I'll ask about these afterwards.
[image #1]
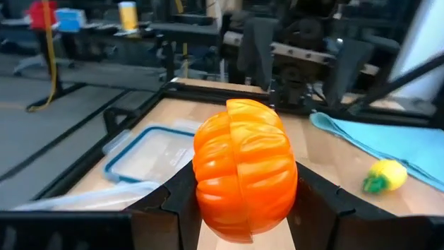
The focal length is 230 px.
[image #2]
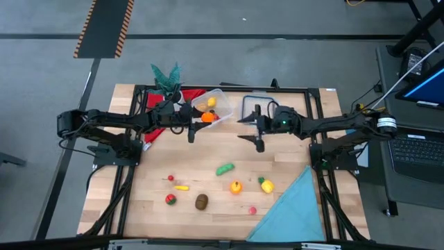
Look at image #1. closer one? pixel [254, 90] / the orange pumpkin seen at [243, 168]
the orange pumpkin seen at [243, 168]
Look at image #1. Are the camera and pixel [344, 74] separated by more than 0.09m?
yes
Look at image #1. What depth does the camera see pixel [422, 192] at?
0.380m
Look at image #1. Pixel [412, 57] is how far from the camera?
2.687m
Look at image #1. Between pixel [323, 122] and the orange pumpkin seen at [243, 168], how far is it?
0.536m
